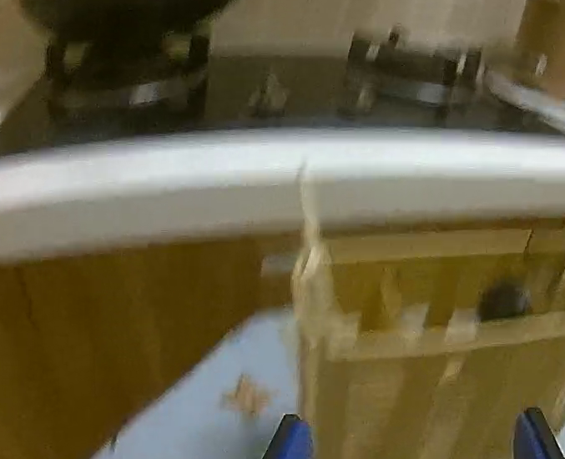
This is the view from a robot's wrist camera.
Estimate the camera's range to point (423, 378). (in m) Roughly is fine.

Depth: 0.22 m.

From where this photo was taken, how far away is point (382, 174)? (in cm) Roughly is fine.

Maybe 44 cm.

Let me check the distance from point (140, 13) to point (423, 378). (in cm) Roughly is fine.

Around 49 cm.

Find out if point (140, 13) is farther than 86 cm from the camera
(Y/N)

N

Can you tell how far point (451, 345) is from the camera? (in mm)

The camera is 209 mm from point (451, 345).

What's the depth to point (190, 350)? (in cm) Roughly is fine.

Roughly 51 cm.

